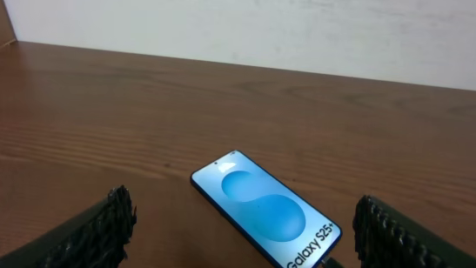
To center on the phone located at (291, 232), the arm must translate right.
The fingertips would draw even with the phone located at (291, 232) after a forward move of 11.7 centimetres.
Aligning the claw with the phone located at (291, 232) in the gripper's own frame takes 4.5 centimetres right and 14.7 centimetres down.
